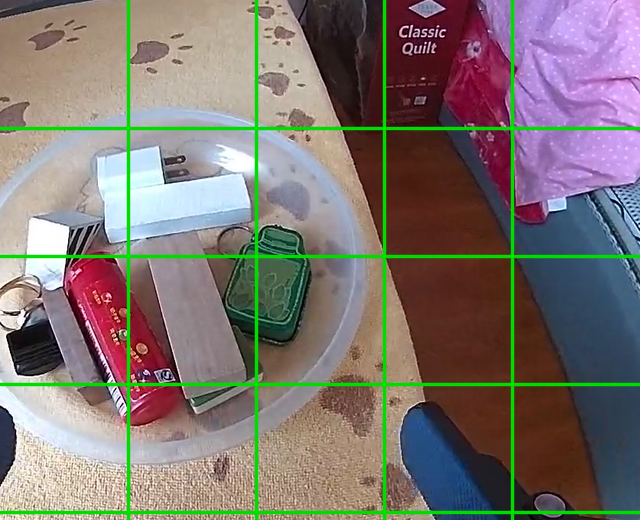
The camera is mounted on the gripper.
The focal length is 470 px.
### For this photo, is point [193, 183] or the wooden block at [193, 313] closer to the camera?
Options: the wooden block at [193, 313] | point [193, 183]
the wooden block at [193, 313]

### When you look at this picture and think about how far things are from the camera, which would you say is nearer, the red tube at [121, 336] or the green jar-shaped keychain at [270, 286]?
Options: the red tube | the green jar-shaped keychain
the red tube

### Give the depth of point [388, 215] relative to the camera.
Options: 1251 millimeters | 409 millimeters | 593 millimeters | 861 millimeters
1251 millimeters

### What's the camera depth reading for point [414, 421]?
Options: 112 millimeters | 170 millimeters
112 millimeters

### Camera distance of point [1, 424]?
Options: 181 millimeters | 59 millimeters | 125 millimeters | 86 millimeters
86 millimeters

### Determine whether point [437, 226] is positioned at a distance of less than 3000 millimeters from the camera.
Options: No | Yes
Yes

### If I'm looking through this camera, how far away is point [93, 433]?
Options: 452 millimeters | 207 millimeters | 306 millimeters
207 millimeters

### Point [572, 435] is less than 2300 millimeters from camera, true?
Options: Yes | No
Yes

